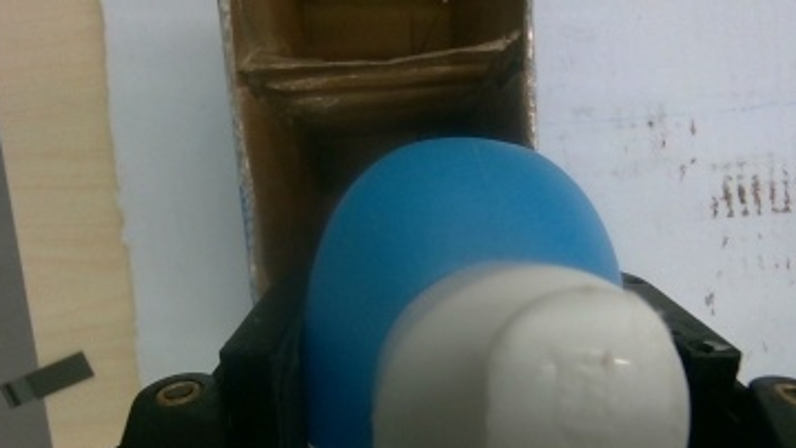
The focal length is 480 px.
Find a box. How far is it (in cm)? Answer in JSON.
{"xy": [366, 76], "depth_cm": 19.1}
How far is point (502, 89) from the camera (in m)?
0.19
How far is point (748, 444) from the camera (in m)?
0.07
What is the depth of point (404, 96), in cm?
22.1
